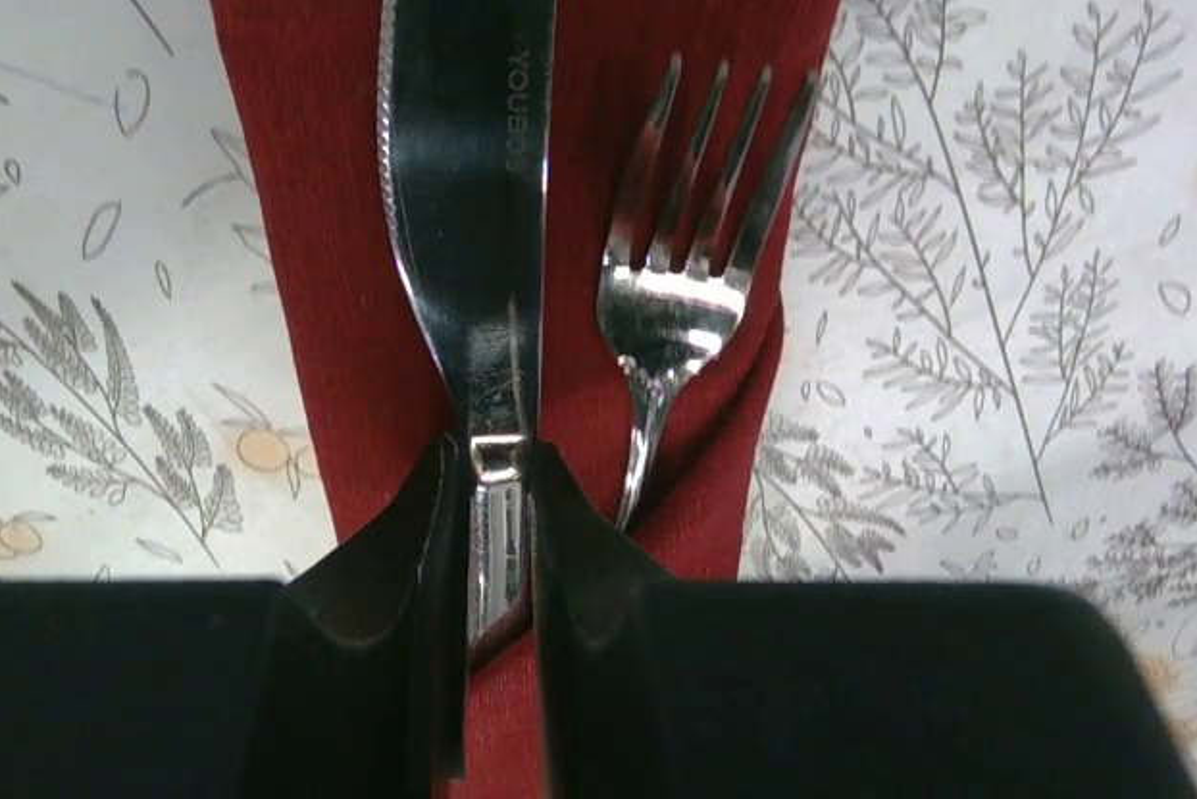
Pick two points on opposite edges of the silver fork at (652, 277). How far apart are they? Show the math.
Real size ~ 2.6 cm
Opposite edges: (602, 260), (744, 310)
Size in the image = sqrt((744 - 602)**2 + (310 - 260)**2) = 151 px
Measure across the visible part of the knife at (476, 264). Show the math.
Real size ~ 2.1 cm
Opposite edges: (397, 261), (541, 268)
Size in the image = sqrt((541 - 397)**2 + (268 - 261)**2) = 144 px
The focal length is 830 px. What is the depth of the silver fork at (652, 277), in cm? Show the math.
Depth = focal length * real size / size in the image = 830 * 2.6 / 151 = 14.3 cm
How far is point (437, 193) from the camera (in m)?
0.114
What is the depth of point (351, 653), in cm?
4.4
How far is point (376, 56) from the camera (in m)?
0.110
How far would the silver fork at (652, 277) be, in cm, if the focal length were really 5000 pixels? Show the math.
Depth = focal length * real size / size in the image = 5000 * 2.6 / 151 = 86.1 cm
